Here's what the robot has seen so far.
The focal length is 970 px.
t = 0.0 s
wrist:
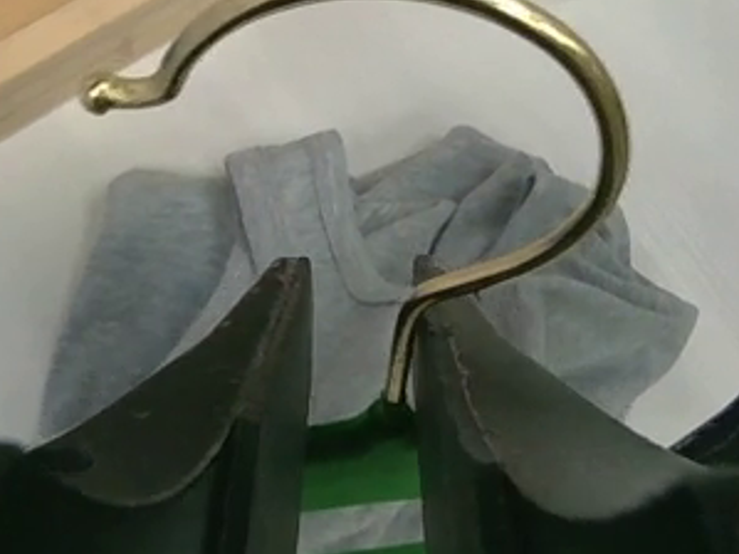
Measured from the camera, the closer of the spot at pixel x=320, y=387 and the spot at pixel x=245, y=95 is the spot at pixel x=320, y=387.
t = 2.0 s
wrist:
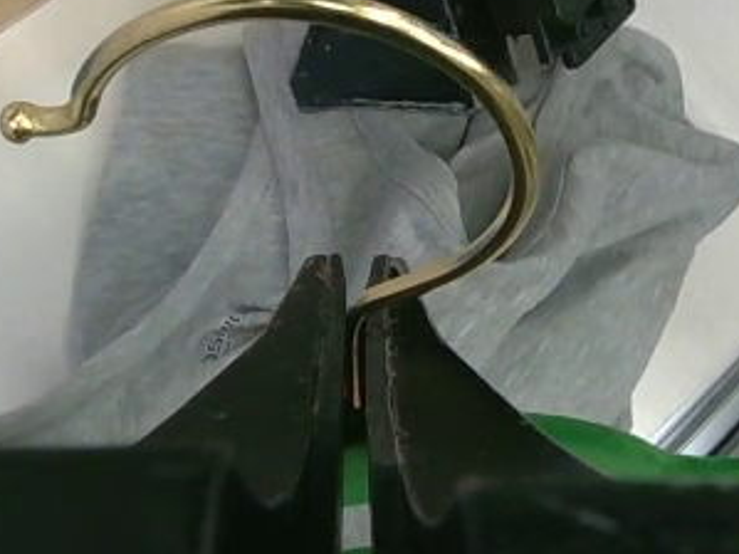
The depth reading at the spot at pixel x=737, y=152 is 0.36 m.
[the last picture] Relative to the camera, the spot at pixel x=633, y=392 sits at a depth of 0.39 m.
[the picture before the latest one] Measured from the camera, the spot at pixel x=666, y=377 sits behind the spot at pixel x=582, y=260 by 0.06 m.
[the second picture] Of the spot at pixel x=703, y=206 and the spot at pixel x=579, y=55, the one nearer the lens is the spot at pixel x=579, y=55.
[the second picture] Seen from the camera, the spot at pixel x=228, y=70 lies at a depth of 0.35 m.
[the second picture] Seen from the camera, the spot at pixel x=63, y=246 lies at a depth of 0.35 m.
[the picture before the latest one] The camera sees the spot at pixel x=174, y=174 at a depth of 0.39 m.
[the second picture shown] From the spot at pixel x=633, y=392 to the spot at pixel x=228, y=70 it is 0.20 m.
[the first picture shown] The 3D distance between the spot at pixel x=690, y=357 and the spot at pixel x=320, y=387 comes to 0.19 m.
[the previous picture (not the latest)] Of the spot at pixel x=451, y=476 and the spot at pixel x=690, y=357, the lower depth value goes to the spot at pixel x=451, y=476.
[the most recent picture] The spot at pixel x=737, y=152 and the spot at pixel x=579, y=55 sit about 0.15 m from each other.
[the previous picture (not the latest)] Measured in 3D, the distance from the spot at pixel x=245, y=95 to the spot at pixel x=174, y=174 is 0.06 m.
